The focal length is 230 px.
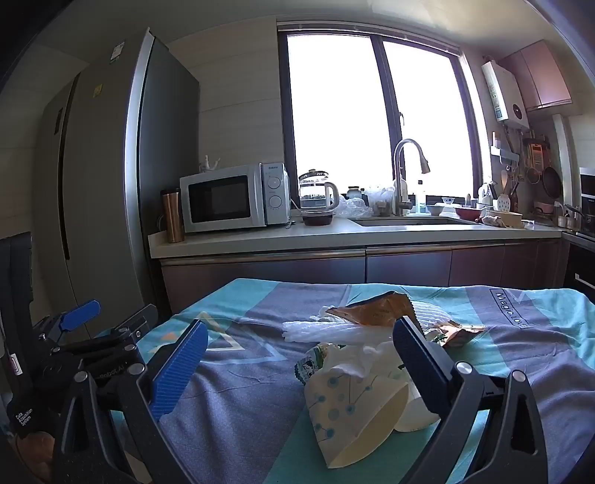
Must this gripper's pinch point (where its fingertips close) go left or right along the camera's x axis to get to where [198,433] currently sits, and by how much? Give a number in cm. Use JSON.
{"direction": "left", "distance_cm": 10.0}

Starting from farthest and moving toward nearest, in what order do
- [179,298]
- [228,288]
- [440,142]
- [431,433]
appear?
1. [440,142]
2. [179,298]
3. [228,288]
4. [431,433]

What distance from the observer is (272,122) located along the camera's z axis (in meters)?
1.121

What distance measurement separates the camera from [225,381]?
237 millimetres

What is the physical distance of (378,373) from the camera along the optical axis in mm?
158

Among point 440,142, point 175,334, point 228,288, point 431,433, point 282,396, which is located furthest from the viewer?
point 440,142

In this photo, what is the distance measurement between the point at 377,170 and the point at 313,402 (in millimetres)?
1394

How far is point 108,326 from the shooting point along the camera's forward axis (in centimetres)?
70.6

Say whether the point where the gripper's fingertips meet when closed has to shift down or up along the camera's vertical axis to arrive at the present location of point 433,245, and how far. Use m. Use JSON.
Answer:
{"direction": "up", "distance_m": 0.080}

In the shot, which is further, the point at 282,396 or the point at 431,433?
the point at 282,396

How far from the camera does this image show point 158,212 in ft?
2.591

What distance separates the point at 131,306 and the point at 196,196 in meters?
0.522

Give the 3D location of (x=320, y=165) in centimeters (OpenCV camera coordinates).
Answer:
(12.8, -56.2, 130.5)

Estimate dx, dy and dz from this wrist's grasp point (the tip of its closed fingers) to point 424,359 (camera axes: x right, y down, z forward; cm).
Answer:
(4.8, 0.3, -5.6)

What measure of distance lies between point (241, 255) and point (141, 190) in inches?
18.27

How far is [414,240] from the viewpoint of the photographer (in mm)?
691

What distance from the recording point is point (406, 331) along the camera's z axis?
0.092 metres

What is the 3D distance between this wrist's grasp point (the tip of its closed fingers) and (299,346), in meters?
0.197

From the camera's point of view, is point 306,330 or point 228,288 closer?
point 306,330

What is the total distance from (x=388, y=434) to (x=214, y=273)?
2.305 ft

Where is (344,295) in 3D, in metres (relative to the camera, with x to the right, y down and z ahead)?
(0.092, 0.075, 0.449)

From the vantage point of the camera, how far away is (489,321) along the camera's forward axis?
28.1cm

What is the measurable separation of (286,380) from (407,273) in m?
0.615

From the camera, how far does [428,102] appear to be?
115.4 centimetres

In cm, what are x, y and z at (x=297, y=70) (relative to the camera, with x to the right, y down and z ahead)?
(-1.3, -123.9, 113.2)

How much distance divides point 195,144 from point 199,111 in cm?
23.4

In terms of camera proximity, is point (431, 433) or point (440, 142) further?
point (440, 142)
